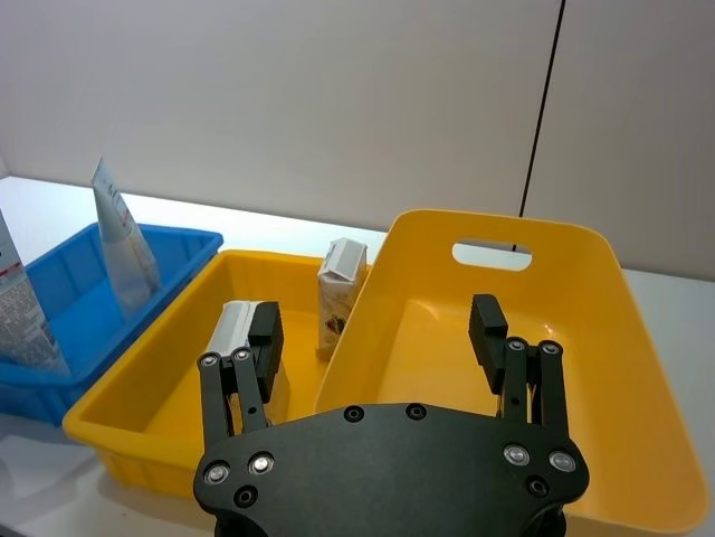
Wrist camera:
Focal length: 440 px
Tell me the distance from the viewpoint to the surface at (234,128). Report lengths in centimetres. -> 63.2 cm
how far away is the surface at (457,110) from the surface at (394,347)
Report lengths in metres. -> 0.288 m
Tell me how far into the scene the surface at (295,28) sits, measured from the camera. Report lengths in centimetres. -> 52.8 cm
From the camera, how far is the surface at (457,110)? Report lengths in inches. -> 20.4 in
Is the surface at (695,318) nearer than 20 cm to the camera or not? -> no
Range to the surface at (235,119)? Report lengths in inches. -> 24.5 in
